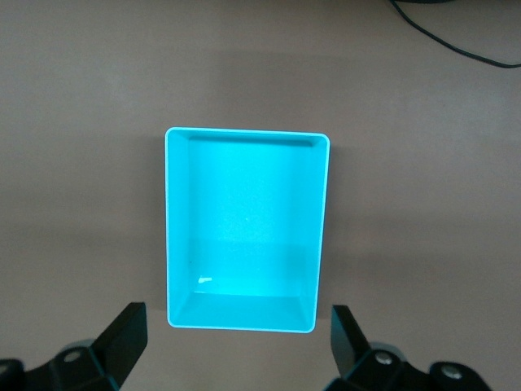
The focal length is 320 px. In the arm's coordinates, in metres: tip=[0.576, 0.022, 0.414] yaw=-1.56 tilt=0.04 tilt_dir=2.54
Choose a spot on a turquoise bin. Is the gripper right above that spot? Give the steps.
Turquoise bin: pixel (247, 189)
Where the gripper would land: (259, 196)
Error right in the picture ≈ -0.022 m
Error up in the picture ≈ 0.012 m
Picture right, in the arm's axes = (cos(yaw), sin(yaw)) = (cos(-1.56), sin(-1.56)) = (0.011, -1.000)
Picture up, in the arm's axes = (-sin(yaw), cos(yaw)) = (1.000, 0.011)
Move = error right × picture right + error up × picture up = -0.022 × (0.011, -1.000) + 0.012 × (1.000, 0.011) = (0.012, 0.022) m
New position = tip + move = (0.576, 0.022) + (0.012, 0.022) = (0.588, 0.044) m
Distance to move = √(0.012² + 0.022²) = 0.025 m
Lined up (within 0.02 m)? 0.025 ≥ 0.02, so no
